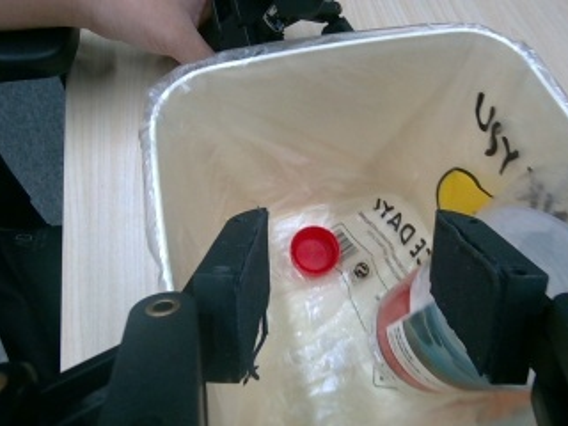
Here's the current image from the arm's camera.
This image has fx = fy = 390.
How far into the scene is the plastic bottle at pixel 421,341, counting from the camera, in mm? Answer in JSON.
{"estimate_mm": 150}

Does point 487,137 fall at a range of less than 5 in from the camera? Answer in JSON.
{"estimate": false}

